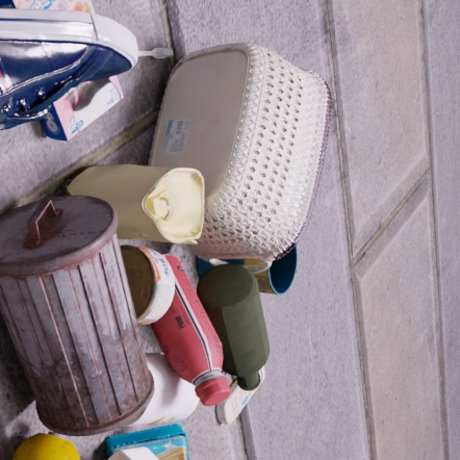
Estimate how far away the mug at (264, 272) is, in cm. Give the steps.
Endpoints: (196, 276), (297, 263)
Real span ≈ 12.8 cm
Span in the image = √((297 - 196)² + (276 - 263)²) = 102 px
Focal length ≈ 950 px
Depth = focal length · real span / span in the image = 950 · 12.8 / 102 = 119.2 cm
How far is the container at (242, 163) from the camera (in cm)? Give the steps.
Endpoints: (239, 44), (239, 259)
Real span ≈ 24.7 cm
Span in the image = 259 - 44 = 215 px
Depth = focal length · real span / span in the image = 950 · 24.7 / 215 = 109.1 cm
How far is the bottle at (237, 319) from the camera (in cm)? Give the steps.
Endpoints: (211, 266), (255, 389)
Real span ≈ 15.8 cm
Span in the image = √((255 - 211)² + (389 - 266)²) = 131 px
Depth = focal length · real span / span in the image = 950 · 15.8 / 131 = 114.6 cm
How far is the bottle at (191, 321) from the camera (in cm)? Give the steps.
Endpoints: (165, 256), (230, 389)
Real span ≈ 16.4 cm
Span in the image = √((230 - 165)² + (389 - 256)²) = 148 px
Depth = focal length · real span / span in the image = 950 · 16.4 / 148 = 105.3 cm
